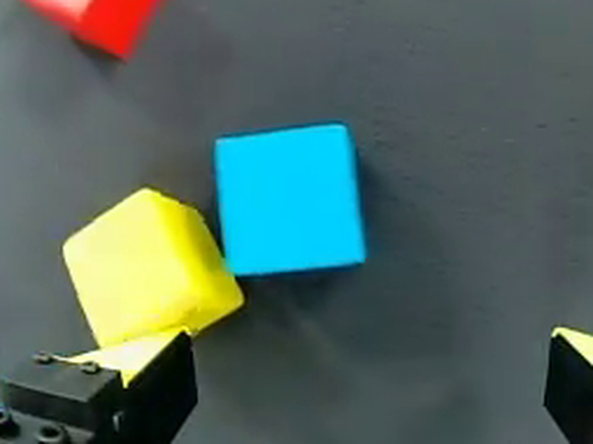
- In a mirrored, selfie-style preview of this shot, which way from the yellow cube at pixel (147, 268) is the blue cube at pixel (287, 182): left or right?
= left
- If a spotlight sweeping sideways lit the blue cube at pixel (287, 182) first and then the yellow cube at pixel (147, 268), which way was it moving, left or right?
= left
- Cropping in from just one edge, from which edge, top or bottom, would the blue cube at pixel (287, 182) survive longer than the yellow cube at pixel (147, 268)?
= bottom
